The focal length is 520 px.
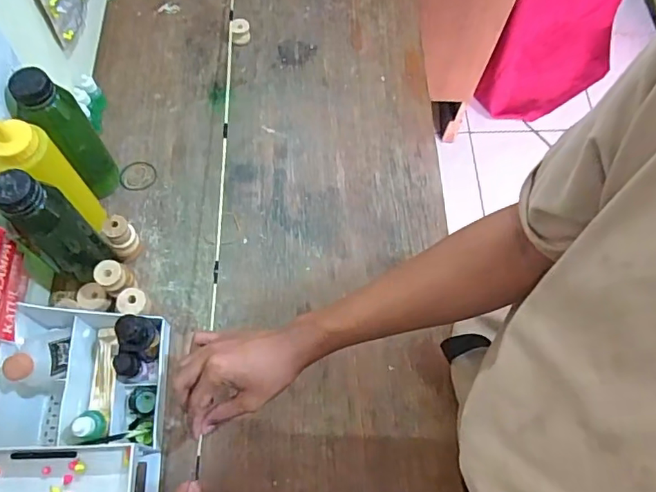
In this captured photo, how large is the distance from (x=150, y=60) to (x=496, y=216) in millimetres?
580

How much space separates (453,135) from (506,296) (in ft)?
4.174

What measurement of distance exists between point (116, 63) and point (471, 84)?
3.143 ft

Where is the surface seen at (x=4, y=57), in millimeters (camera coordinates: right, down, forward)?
(-332, -192, 511)

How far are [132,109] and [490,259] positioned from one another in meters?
0.558

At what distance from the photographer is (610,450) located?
279 mm

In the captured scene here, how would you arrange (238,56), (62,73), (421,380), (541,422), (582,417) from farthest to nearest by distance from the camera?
1. (238,56)
2. (62,73)
3. (421,380)
4. (541,422)
5. (582,417)

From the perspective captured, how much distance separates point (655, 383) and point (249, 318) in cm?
44.0

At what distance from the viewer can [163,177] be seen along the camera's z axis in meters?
0.686

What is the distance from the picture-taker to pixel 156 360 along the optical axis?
57.3cm

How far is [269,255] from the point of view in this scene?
647 millimetres

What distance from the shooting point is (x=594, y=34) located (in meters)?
1.756

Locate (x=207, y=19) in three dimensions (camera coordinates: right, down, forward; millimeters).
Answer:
(-192, -357, 810)

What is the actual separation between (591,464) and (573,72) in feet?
5.715

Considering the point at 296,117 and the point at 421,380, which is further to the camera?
the point at 296,117

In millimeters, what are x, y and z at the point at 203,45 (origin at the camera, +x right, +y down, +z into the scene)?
(-197, -314, 804)

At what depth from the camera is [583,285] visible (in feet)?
1.024

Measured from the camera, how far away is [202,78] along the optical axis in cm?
75.1

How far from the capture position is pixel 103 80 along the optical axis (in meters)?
0.757

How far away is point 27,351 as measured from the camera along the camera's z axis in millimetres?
475

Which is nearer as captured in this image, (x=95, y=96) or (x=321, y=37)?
(x=95, y=96)

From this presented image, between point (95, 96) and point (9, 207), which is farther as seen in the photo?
point (95, 96)

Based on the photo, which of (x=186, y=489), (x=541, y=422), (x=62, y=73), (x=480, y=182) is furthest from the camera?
(x=480, y=182)
